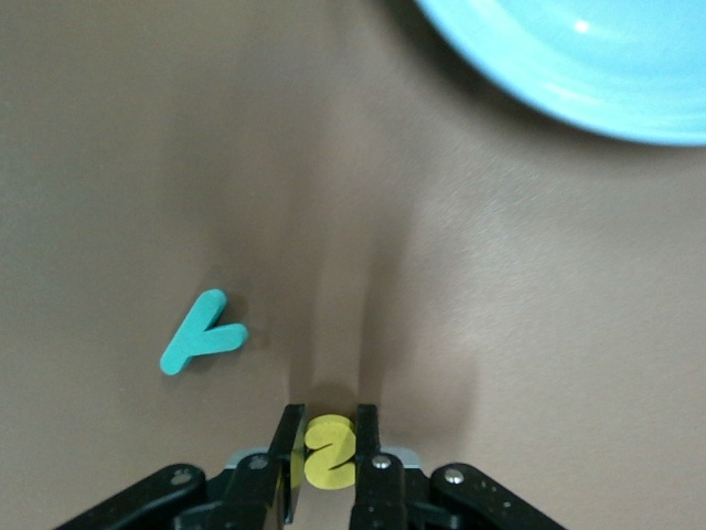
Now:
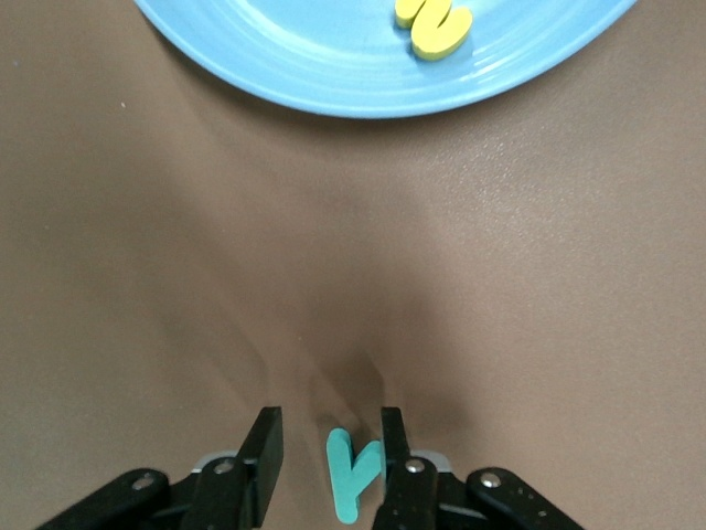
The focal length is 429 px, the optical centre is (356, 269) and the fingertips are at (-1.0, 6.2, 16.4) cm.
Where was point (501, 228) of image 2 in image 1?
[482, 239]
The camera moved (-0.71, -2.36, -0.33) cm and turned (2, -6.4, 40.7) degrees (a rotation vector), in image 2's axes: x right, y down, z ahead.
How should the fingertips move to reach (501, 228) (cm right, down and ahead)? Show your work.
Match in image 1: (482, 239)
Lens distortion: small
Without the rotation = (482, 239) rotated by (-2, 6.4, -40.7) degrees = (484, 158)
Shift in y = 158 - 228 = -70 px
Pixels from centre = 158 - 269 = -111 px
Depth = (focal length * move down - pixels from centre * move ahead) / shift = (429 * (-2.36) - (-111) * (-0.33)) / (-70) = (-1012.44 - 36.63) / (-70) = -1049.07 / (-70) = 15.0 cm
Right of the camera = (x - centre x) * depth / focal length = (501 - 356) * 15.0 / 429 = 5.1 cm
Down from the camera = (y - centre y) * depth / focal length = (228 - 269) * 15.0 / 429 = -1.4 cm
Offset = (right, down, depth) - fingertips = (5.1, -1.4, 15.0) - (-1.0, 6.2, 16.4) = (6.1, -7.6, -1.4) cm
If I closed now, would that point be between the fingertips? no
